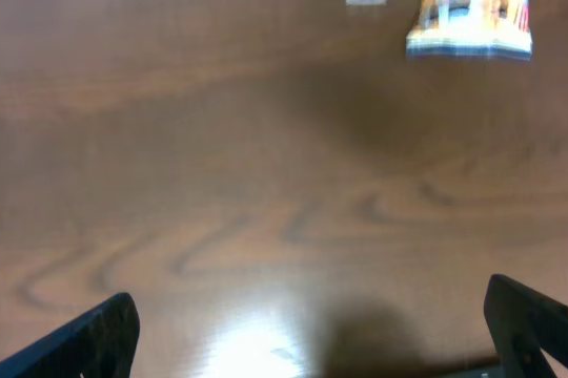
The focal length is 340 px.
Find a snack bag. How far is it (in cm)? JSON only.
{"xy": [466, 27], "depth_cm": 39.7}
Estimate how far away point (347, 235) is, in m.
0.40
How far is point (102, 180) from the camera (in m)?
0.43
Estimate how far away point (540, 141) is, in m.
0.40
